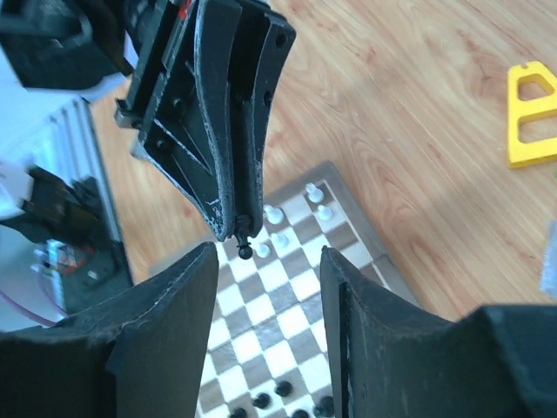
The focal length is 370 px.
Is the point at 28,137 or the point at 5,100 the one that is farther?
the point at 28,137

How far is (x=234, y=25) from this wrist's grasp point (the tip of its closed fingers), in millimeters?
116

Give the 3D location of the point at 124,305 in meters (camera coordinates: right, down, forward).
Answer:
(-0.036, 0.023, 0.089)

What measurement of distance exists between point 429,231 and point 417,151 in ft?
0.34

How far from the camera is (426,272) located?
1.344 feet

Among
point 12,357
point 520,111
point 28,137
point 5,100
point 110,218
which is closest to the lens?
point 12,357

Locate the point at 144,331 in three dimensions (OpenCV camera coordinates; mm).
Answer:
(-26, 23, 72)

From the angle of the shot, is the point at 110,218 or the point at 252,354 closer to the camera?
the point at 252,354

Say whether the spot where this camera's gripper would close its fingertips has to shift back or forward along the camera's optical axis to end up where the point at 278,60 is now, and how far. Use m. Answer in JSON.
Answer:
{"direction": "forward", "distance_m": 0.064}

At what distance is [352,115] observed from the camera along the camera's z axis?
514 mm

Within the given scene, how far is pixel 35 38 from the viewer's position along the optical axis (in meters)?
0.24

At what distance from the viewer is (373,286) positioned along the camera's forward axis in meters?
0.10

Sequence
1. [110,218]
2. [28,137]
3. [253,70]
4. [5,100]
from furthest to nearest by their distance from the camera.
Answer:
[28,137] → [5,100] → [110,218] → [253,70]

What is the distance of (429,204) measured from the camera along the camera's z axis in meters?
0.43

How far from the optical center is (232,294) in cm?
45.5

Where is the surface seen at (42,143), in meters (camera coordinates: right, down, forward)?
(-0.472, -0.131, 0.745)

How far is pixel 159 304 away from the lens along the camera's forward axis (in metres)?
0.09

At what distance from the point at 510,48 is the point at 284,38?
40.3 centimetres

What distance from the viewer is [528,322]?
34 mm

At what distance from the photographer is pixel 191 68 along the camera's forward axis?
199 mm

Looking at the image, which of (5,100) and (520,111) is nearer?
(520,111)

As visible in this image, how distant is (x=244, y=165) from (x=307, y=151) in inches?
12.28

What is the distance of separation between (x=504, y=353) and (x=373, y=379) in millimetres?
37

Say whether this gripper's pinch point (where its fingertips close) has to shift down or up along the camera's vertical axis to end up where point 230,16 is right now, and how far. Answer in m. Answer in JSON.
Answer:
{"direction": "up", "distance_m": 0.111}

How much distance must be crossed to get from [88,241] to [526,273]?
1.922ft

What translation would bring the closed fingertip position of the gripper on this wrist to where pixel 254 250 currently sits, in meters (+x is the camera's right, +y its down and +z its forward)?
(-0.025, 0.034, 0.317)

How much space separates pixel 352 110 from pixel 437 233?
207 millimetres
